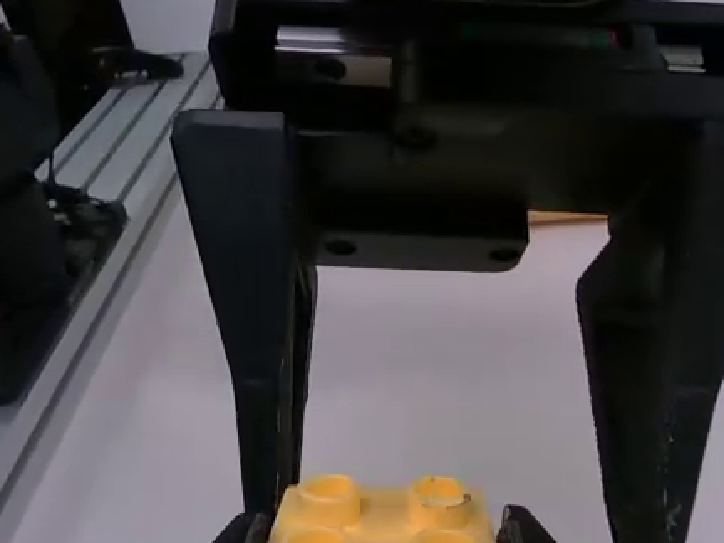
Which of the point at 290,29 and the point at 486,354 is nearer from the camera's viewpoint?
the point at 290,29

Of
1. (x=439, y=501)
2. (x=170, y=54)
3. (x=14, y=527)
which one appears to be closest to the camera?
(x=439, y=501)

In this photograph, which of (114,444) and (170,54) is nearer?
(114,444)

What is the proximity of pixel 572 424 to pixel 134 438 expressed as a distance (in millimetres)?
241

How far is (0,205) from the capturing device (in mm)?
367

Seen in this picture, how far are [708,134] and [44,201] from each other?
383mm

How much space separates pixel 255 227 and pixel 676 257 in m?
0.071

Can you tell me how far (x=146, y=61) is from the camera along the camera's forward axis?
2.545 ft

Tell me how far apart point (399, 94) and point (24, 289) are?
1.159ft

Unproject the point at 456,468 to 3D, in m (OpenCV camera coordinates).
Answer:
(0.048, 0.100, 0.327)

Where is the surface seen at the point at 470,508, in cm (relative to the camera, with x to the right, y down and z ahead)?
(1.6, 3.4, 9.2)

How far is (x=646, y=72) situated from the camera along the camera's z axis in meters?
0.112

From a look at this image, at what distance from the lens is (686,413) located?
107mm

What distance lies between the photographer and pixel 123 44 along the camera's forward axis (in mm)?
825

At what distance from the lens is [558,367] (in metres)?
0.376

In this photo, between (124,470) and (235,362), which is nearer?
(235,362)

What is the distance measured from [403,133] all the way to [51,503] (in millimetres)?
313

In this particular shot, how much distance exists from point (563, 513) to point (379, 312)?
0.592 feet

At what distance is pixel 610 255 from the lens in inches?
5.58

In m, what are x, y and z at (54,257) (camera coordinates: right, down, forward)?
(-0.188, -0.008, 0.407)

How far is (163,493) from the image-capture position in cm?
33.6

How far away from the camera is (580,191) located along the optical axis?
0.435 feet

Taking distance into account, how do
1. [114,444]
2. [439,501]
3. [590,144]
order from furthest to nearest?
1. [114,444]
2. [590,144]
3. [439,501]
